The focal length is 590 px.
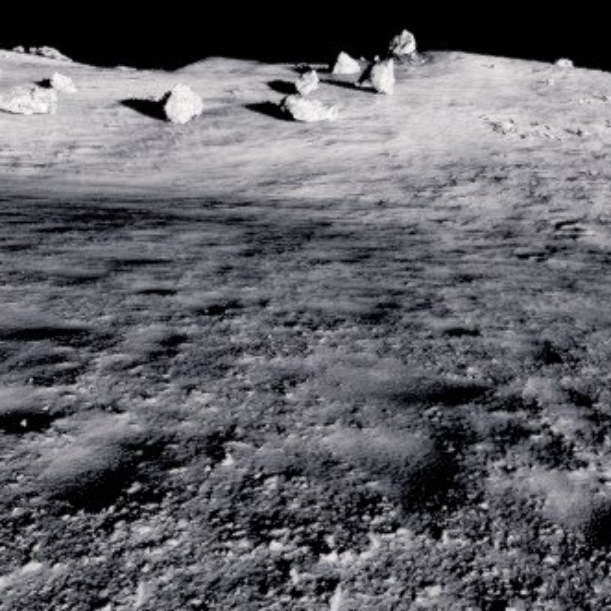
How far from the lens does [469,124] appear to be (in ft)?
135

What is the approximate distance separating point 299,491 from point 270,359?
7.79 feet

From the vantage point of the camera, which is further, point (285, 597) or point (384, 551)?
point (384, 551)

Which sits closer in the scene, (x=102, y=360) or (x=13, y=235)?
(x=102, y=360)

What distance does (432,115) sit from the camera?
42.0 m

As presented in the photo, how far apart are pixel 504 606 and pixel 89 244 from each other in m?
9.31

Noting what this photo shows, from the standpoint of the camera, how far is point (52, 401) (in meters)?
4.46

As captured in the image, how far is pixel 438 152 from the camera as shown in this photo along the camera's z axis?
33019mm

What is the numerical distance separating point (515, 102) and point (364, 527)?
53224 mm

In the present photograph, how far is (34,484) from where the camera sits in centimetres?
343

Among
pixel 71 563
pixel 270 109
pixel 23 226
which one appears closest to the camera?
pixel 71 563

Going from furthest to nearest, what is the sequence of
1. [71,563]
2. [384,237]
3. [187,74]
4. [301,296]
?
[187,74], [384,237], [301,296], [71,563]

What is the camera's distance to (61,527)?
3123 millimetres

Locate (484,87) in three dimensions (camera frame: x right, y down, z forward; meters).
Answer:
(16.14, -20.30, 56.46)

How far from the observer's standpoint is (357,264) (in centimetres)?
1187

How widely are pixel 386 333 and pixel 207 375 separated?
2913 millimetres

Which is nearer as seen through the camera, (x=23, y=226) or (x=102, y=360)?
(x=102, y=360)

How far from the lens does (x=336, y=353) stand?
6610mm

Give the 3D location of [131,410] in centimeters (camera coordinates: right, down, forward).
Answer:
(-138, 82, 454)

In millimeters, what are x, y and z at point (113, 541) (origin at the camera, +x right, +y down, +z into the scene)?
(-1034, 1251, 3095)

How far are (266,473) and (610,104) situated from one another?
61.3m

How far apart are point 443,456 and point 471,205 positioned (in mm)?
19875

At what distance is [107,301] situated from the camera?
724cm
